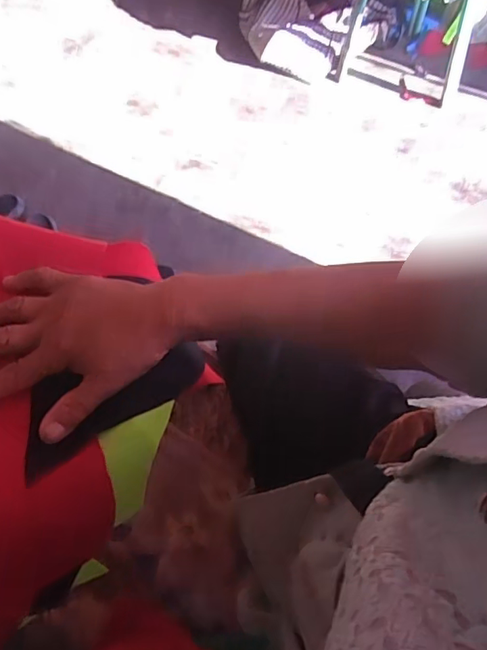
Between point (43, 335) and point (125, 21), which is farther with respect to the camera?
point (125, 21)

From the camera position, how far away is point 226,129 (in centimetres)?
167.6

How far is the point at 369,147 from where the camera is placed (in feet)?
5.27

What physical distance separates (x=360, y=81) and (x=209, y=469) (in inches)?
58.83

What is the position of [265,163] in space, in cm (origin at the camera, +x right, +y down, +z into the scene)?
(6.2, -47.3, 159.8)

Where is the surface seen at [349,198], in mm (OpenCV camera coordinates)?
(293, -350, 1517)

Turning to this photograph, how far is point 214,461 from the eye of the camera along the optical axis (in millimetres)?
618

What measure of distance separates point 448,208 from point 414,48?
61.3 cm

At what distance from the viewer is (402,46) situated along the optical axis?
1739mm

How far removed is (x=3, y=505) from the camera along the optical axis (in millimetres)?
326

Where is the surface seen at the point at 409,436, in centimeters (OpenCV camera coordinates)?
(13.3, 9.0, 43.0)

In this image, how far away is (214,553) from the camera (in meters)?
0.56

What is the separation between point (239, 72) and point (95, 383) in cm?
166.4

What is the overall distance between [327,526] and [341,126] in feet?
4.72

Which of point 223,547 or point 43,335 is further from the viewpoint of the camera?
point 223,547

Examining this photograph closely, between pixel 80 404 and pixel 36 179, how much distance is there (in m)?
1.37

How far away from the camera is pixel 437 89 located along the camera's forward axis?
167.2cm

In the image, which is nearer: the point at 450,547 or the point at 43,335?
the point at 450,547

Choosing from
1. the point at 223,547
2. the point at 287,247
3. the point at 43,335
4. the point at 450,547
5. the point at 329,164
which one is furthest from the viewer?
the point at 329,164

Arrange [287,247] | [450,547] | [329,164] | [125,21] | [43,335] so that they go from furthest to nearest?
[125,21]
[329,164]
[287,247]
[43,335]
[450,547]

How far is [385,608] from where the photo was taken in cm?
22.7

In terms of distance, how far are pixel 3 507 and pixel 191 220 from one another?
1231 millimetres

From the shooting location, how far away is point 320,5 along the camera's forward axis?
173.3 cm
